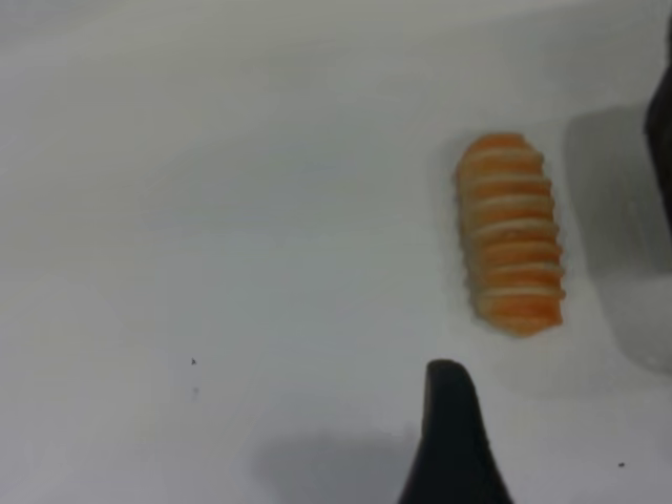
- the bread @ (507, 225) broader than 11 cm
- No
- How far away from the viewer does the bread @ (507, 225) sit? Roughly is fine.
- About 44 cm
